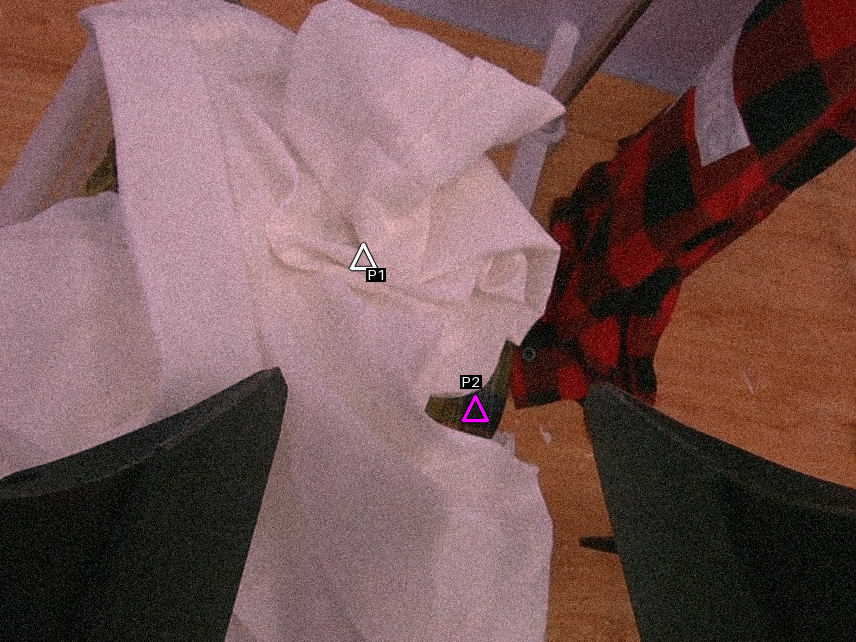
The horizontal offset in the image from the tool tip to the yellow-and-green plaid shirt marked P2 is 2cm right.
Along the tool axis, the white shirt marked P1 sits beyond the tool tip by 9cm.
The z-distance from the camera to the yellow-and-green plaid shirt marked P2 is 27cm.
